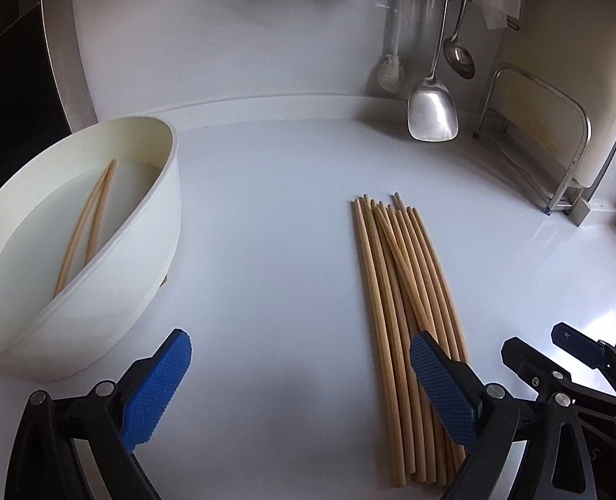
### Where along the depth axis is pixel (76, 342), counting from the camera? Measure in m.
0.108 m.

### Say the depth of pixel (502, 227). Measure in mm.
254 mm.

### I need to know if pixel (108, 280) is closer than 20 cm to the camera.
Yes.

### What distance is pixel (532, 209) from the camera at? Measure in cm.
28.7 cm.

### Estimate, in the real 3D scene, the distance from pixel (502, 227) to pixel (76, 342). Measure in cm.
38.6 cm.

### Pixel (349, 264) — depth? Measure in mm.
211 mm.

